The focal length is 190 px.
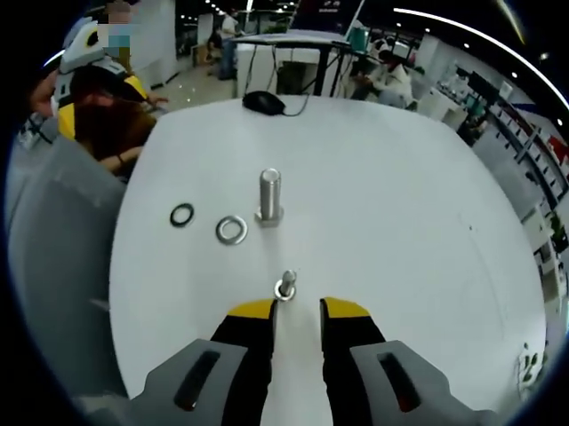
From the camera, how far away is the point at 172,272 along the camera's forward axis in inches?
6.53

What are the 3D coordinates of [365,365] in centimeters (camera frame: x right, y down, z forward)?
(2.5, 5.0, 4.5)

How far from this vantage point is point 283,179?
10.03 inches

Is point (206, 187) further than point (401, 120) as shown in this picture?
No

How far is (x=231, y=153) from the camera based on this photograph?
0.909 feet

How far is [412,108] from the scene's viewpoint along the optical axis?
1650 millimetres

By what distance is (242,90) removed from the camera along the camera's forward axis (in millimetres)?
1679

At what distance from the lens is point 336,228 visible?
0.720 ft

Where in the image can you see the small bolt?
(286, 286)

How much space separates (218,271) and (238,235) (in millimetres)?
45

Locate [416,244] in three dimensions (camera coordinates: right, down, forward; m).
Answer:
(0.172, 0.039, 0.219)

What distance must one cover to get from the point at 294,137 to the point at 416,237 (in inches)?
10.28

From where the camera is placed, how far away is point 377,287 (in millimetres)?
182

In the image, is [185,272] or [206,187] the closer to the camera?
[185,272]

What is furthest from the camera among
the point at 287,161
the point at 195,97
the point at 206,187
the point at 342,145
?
the point at 195,97

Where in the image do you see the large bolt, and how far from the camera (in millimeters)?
(269, 197), 177 millimeters

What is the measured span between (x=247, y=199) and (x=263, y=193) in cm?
6.2

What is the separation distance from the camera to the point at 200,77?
2.89m

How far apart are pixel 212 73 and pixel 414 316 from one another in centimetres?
483.3
